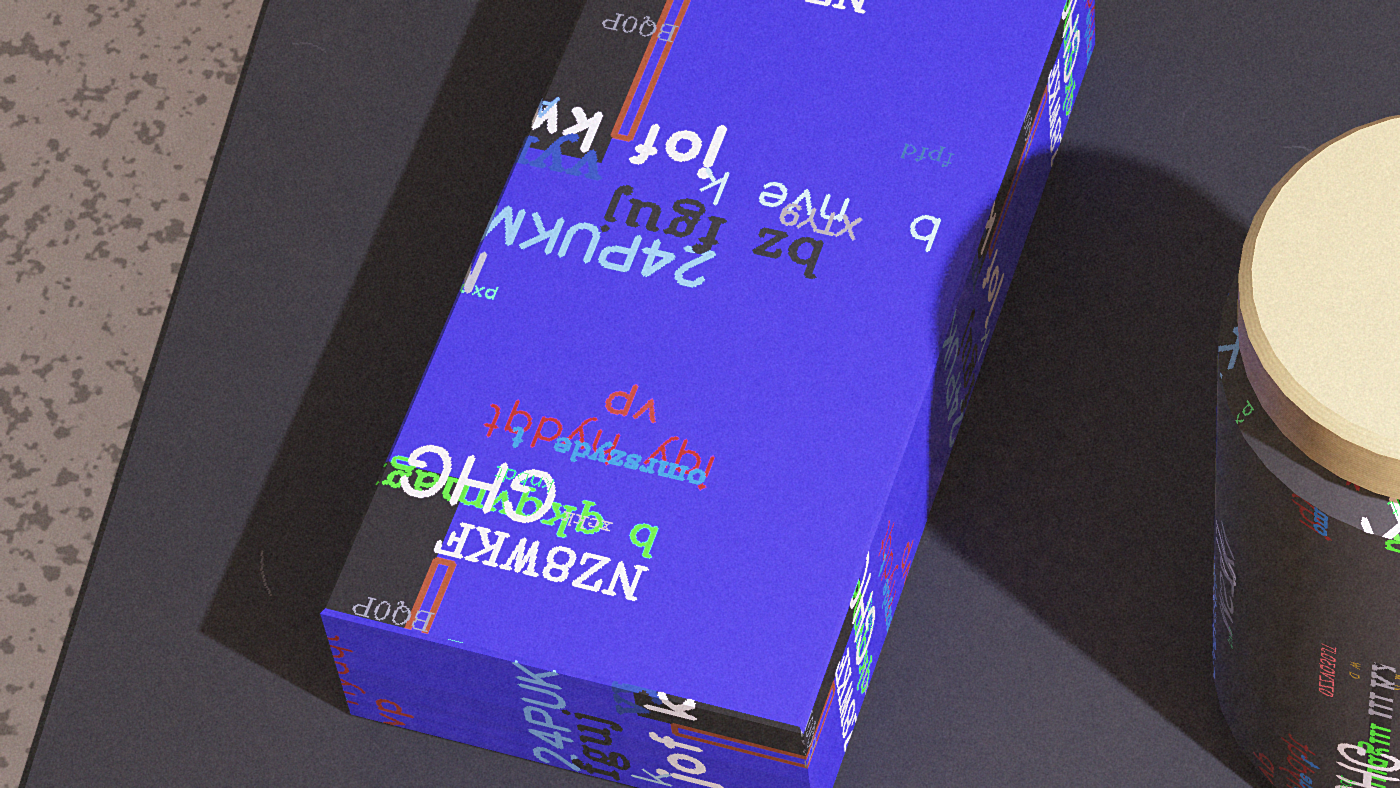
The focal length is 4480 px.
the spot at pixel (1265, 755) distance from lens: 767 millimeters
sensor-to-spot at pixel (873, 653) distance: 794 millimeters
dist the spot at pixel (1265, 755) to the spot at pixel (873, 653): 73 millimeters
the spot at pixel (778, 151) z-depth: 818 millimeters
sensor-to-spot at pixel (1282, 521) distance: 702 millimeters
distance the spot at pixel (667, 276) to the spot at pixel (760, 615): 73 millimeters
